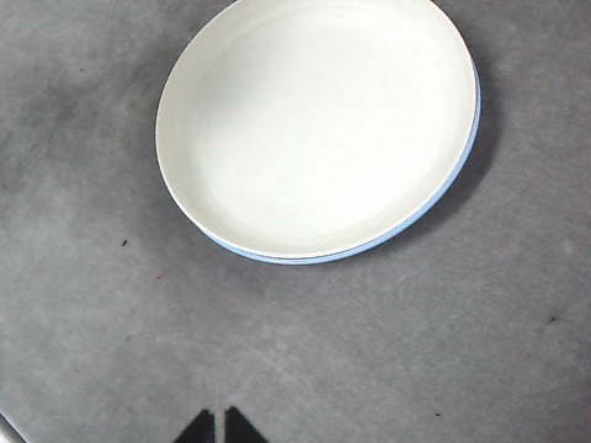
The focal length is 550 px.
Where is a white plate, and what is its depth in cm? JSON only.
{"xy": [318, 119], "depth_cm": 37.9}
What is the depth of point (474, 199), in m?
0.33
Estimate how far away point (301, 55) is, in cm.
40.1
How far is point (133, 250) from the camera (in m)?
0.41
